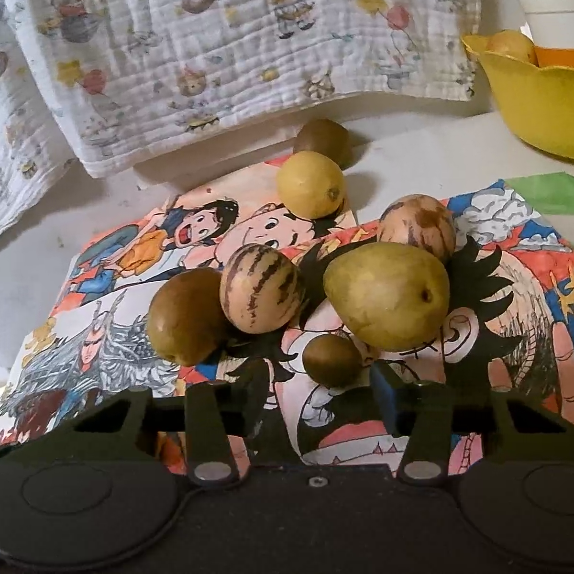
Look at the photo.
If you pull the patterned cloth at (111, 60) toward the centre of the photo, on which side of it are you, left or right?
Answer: Right
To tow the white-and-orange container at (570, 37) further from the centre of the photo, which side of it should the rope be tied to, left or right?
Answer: Right
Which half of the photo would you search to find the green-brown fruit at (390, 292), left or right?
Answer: Right
